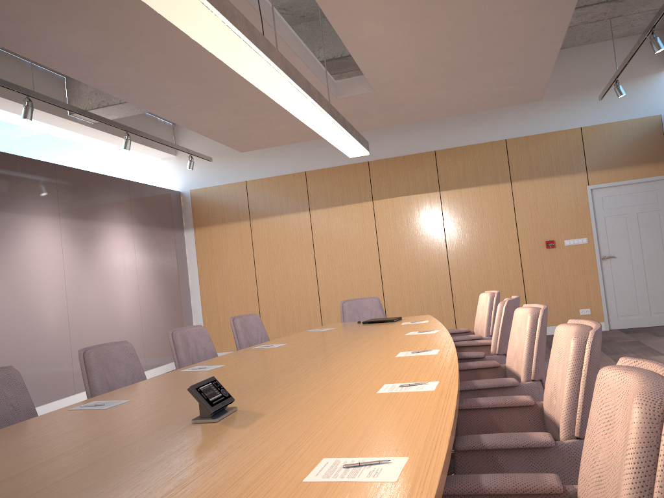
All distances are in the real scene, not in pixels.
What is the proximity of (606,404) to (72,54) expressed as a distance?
432 cm

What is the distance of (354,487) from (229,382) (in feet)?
5.75

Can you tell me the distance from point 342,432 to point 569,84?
8.31 m

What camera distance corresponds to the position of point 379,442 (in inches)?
64.4

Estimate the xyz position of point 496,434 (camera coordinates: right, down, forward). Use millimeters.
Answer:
(572, 644, 2000)

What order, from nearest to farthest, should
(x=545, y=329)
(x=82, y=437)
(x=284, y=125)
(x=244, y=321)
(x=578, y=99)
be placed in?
(x=82, y=437)
(x=545, y=329)
(x=244, y=321)
(x=284, y=125)
(x=578, y=99)

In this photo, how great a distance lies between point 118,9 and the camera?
3711mm

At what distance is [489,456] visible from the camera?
6.48 ft

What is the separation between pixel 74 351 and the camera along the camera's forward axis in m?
7.24

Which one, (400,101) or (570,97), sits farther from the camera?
(570,97)

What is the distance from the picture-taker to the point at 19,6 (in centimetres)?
354

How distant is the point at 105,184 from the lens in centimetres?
823

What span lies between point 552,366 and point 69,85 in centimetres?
739

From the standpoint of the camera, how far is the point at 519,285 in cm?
878

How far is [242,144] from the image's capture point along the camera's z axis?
300 inches

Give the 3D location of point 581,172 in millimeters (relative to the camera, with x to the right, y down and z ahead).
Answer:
(3732, -1147, 8584)

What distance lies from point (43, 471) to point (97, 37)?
3294mm

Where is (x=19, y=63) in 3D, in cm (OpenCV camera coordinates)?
(-376, -224, 692)

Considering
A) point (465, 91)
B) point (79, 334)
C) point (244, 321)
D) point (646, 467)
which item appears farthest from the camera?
point (79, 334)

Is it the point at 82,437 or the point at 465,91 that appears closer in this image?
the point at 82,437

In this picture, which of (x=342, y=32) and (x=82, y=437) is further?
(x=342, y=32)

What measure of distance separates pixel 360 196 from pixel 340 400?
7.36 m

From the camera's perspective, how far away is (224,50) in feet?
9.31
